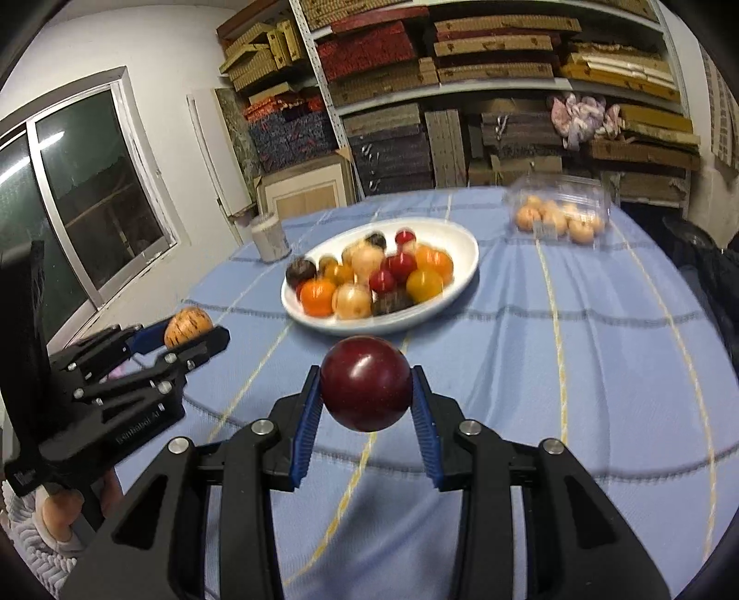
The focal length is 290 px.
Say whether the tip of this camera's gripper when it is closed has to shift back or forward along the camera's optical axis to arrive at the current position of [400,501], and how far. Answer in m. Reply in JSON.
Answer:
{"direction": "forward", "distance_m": 0.030}

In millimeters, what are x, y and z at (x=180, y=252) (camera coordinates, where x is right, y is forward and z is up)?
(-967, 1243, 270)

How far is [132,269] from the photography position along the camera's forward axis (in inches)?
41.68

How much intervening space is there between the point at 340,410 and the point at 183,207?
1.564 metres

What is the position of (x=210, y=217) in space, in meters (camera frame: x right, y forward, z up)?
(-0.865, 1.373, 0.483)

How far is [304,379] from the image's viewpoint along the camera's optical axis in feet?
0.905

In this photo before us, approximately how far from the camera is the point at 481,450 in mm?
64

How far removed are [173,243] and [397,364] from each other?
5.265 feet

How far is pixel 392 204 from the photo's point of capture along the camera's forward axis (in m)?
0.621

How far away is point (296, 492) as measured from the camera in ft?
0.590

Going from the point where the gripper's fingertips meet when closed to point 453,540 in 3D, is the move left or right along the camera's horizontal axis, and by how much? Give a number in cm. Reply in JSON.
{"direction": "right", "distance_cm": 5.4}

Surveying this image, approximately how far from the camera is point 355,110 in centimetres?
115.9

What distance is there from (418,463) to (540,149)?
53.24 inches

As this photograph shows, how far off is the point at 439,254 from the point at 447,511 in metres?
0.253

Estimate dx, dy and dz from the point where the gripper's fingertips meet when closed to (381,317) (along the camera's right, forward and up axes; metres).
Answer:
(0.015, 0.148, 0.023)

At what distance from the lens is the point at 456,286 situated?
0.879 feet

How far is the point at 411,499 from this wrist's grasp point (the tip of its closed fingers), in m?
0.105

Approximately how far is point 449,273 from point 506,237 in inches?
6.37

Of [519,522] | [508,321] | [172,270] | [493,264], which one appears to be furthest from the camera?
[172,270]

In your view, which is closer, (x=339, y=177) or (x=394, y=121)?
(x=394, y=121)

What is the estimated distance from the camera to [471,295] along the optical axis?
0.308 metres

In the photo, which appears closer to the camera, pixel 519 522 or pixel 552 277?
pixel 519 522

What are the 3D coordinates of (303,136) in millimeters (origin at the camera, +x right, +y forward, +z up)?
(-353, 1392, 952)

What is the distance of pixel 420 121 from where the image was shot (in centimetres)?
112.2

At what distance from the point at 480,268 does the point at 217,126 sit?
5.535ft

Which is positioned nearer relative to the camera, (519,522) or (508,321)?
(519,522)

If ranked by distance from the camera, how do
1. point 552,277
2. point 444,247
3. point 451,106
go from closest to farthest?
point 552,277 → point 444,247 → point 451,106
